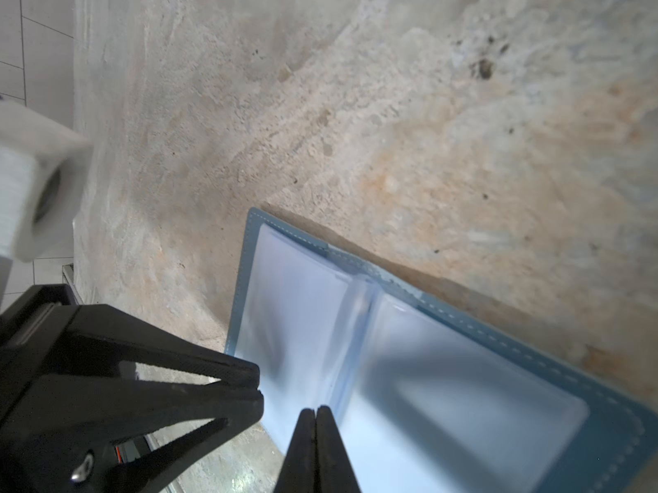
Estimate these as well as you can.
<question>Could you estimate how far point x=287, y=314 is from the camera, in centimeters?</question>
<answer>Depth: 13.2 centimeters.</answer>
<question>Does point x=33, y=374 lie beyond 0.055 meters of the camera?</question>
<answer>Yes</answer>
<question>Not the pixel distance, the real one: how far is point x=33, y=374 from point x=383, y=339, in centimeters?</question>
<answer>Estimated: 11.5 centimeters.</answer>
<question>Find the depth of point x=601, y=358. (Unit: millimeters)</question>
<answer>Looks like 76 millimeters.</answer>
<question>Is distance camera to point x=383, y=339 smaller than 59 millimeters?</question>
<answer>No</answer>
